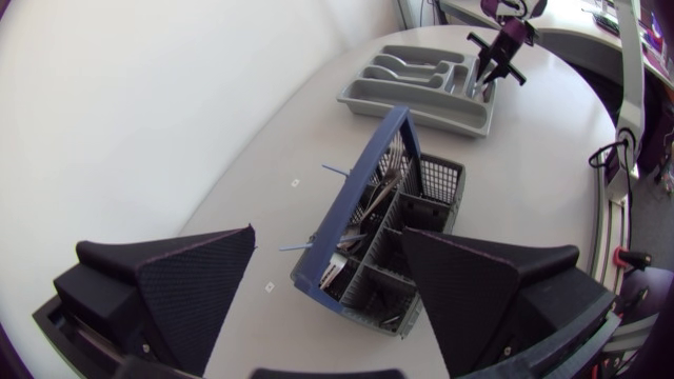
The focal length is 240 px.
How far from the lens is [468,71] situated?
1.561ft

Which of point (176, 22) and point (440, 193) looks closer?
point (440, 193)

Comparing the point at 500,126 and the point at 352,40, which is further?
the point at 352,40

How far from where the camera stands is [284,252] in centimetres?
43.6

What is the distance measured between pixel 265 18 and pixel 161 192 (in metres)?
0.604

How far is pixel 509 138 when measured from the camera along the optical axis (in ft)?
1.232

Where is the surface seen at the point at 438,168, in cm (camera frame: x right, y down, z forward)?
(15.2, -0.4, 30.1)

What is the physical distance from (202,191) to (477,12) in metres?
1.303

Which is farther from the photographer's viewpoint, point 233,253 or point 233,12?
point 233,12

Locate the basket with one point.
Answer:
(362,200)

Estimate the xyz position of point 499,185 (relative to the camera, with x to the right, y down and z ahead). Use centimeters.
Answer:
(30.1, 2.5, 33.8)

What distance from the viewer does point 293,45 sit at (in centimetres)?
73.0

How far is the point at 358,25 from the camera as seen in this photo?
922 millimetres

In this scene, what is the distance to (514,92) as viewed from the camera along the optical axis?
429 millimetres

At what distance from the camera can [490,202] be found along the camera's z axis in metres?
0.332

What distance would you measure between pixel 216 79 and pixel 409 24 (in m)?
0.751

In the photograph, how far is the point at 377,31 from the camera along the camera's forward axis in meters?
1.028

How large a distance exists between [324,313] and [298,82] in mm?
720
